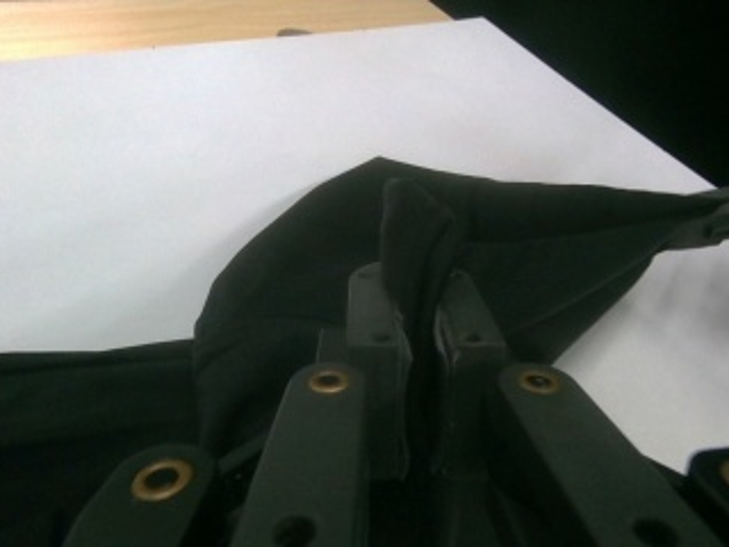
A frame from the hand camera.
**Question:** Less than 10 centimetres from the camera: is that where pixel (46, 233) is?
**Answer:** no

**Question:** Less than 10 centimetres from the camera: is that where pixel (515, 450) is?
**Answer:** yes

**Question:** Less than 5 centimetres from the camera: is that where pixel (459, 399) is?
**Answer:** no

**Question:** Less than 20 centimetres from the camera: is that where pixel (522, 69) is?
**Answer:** no

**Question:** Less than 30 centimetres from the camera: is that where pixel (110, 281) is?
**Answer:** yes

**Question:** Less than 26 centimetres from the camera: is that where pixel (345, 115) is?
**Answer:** no

